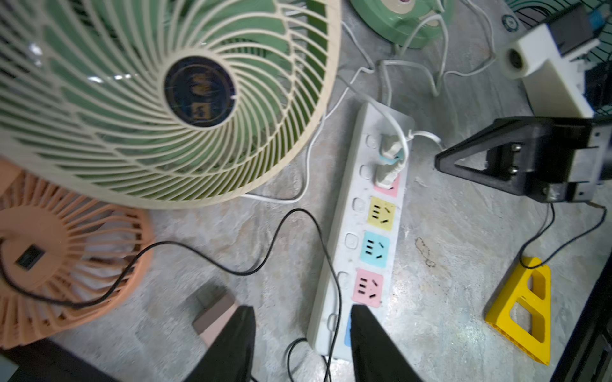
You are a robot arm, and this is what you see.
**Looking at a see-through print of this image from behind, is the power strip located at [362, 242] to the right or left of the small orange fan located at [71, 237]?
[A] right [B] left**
B

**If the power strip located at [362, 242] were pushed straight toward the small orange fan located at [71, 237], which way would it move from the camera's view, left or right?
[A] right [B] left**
B

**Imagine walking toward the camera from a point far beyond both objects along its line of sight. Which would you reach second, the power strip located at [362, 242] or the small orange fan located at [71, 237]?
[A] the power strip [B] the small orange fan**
B

